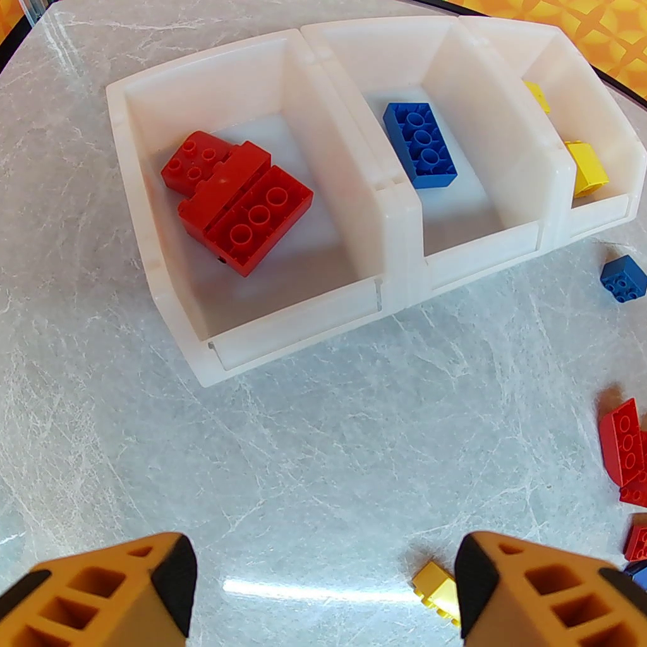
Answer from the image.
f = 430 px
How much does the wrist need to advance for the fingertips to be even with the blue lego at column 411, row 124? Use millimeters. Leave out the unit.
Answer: 235
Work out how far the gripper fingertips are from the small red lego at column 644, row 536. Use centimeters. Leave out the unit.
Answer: 35.5
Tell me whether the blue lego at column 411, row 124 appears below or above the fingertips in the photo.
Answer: Above
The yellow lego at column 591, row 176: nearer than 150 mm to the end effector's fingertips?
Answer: No
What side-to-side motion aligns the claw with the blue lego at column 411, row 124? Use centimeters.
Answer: 8.1 to the right
